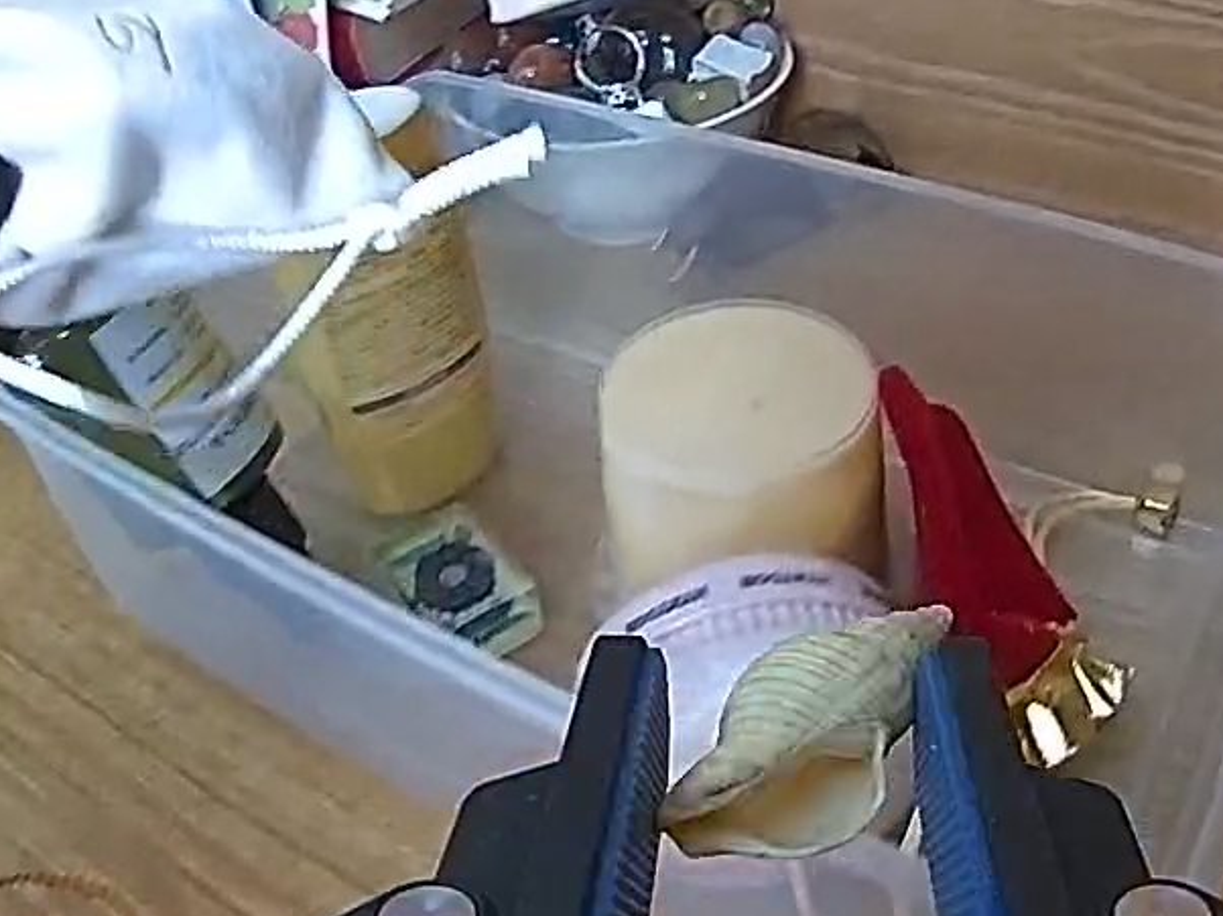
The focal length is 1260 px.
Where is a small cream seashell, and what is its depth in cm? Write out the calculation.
Position in the image: (791, 778)
Endpoints: (746, 851), (890, 613)
Size in the image = sqrt((890 - 746)**2 + (851 - 613)**2) = 278 px
Real size ~ 2.7 cm
Depth = focal length * real size / size in the image = 1260 * 2.7 / 278 = 12.2 cm
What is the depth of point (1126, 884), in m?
0.08
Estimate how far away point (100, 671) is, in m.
0.27
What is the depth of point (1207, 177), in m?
0.38
